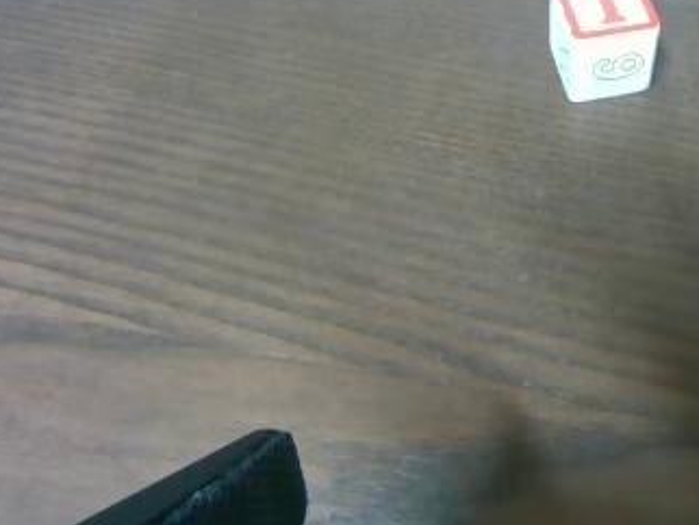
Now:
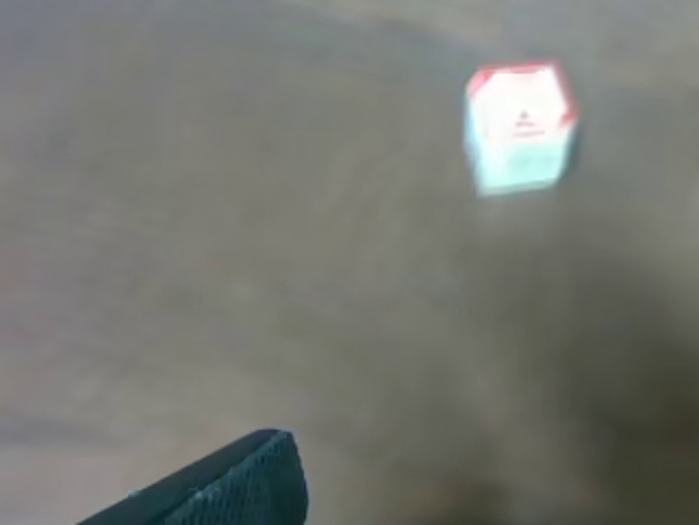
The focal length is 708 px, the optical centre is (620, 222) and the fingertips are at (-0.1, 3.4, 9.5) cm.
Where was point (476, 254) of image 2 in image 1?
[562, 170]
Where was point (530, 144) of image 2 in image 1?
[613, 54]
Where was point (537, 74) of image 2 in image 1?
out of view
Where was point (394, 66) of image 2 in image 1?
out of view
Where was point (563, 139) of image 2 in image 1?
[648, 48]
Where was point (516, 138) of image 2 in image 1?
[598, 49]
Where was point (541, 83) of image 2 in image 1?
out of view
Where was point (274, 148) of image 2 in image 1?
[356, 69]
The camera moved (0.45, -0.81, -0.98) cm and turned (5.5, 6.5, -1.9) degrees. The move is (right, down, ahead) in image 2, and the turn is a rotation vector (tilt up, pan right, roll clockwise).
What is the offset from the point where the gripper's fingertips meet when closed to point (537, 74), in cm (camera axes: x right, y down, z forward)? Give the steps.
Same point in image 1: out of view, so can't triangulate
Depth by eye ≈ 24.9 cm
Right of the camera = (x - centre x) · depth / focal length = (537 - 620) · 24.9 / 708 = -2.9 cm
Down from the camera = (y - centre y) · depth / focal length = (74 - 222) · 24.9 / 708 = -5.2 cm
From the fingertips = (right, down, depth) - fingertips = (-2.9, -5.2, 24.9) - (-0.1, 3.4, 9.5) = (-2.8, -8.6, 15.4) cm
If I closed now, would that point be between the fingertips? no
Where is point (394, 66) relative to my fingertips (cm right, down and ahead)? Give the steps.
Same point in image 1: out of view, so can't triangulate
Depth by eye ≈ 28.1 cm
Right of the camera = (x - centre x) · depth / focal length = (394 - 620) · 28.1 / 708 = -9.0 cm
Down from the camera = (y - centre y) · depth / focal length = (66 - 222) · 28.1 / 708 = -6.2 cm
From the fingertips = (right, down, depth) - fingertips = (-9.0, -6.2, 28.1) - (-0.1, 3.4, 9.5) = (-8.9, -9.6, 18.6) cm
If I closed now, would that point be between the fingertips? no
